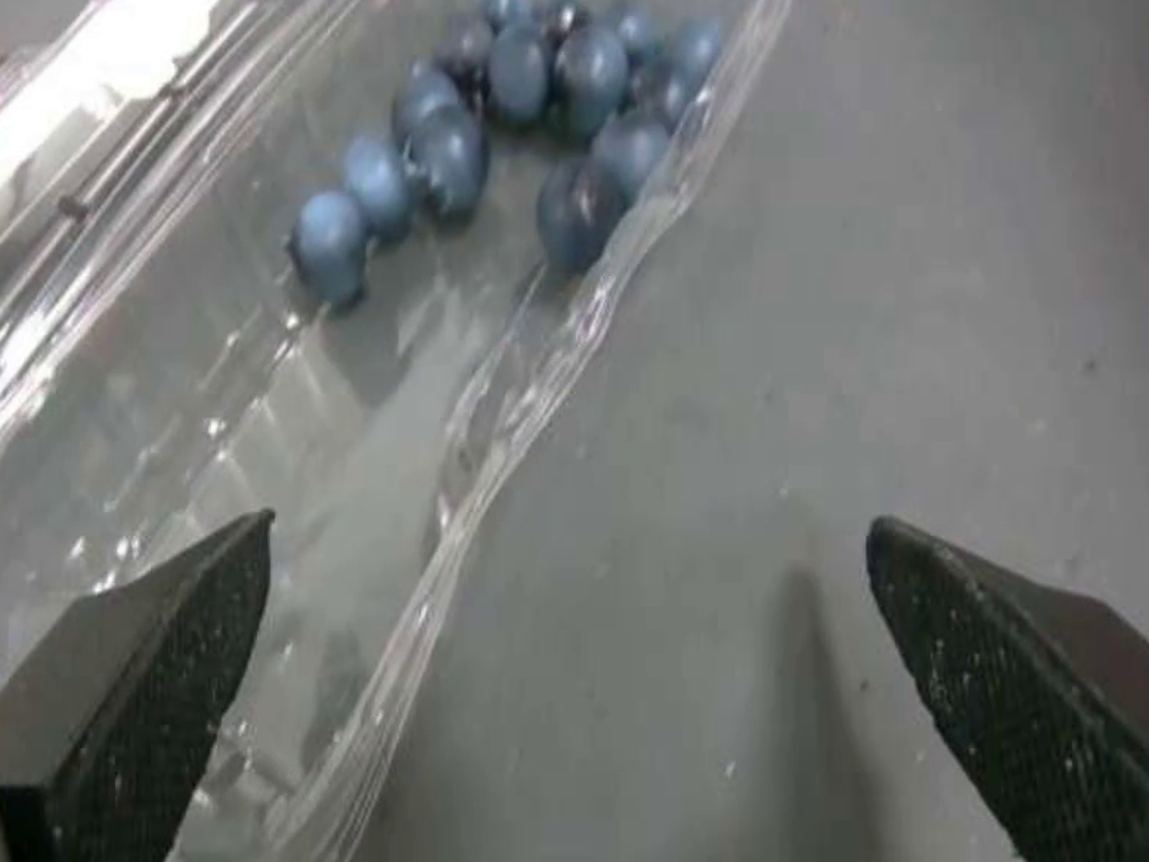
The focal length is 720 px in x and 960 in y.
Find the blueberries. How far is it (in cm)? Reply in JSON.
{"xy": [507, 102], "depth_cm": 19.0}
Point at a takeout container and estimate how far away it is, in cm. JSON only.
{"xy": [285, 414], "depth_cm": 16.8}
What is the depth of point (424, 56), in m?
0.225
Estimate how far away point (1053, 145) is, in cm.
18.5
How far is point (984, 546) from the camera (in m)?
0.138
